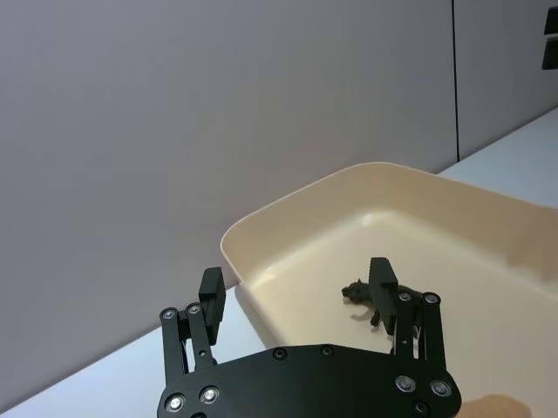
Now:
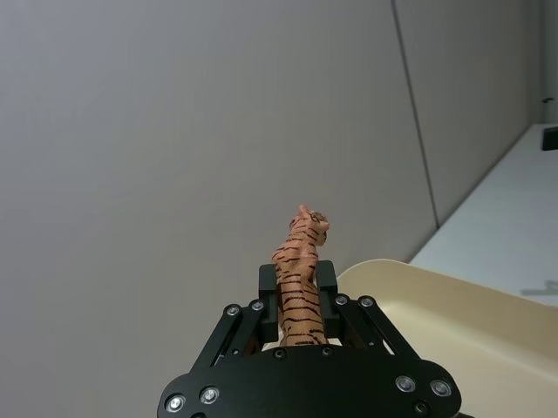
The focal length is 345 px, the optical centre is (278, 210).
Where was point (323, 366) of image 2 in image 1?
on the gripper
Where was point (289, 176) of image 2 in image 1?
[295, 46]
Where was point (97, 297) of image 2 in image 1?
[95, 99]
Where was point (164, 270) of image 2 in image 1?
[158, 95]
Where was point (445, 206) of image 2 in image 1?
[470, 146]
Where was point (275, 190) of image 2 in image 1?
[278, 56]
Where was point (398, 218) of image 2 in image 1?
[413, 136]
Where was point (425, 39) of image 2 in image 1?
out of view
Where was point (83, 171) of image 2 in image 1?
out of view
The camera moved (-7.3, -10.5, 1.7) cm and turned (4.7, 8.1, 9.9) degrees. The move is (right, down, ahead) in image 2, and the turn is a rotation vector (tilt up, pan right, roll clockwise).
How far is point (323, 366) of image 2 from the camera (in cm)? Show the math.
In image 1: it moves with the camera, so can't triangulate
Depth by eye ≈ 11.3 cm
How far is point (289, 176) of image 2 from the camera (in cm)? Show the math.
In image 1: (295, 46)
Lens distortion: small
With the camera's turn undone = (295, 46) rotated by (-4.7, -8.1, -9.9) degrees = (221, 82)
Disparity in y = 82 − 176 = -94 px
Pixels from centre = 82 − 210 = -128 px
Depth = (focal length × move down − pixels from centre × move ahead) / disparity = (345 × (-10.5) − (-128) × 1.7) / (-94) = (-3622.5 − (-217.6)) / (-94) = -3404.9 / (-94) = 36.2 cm
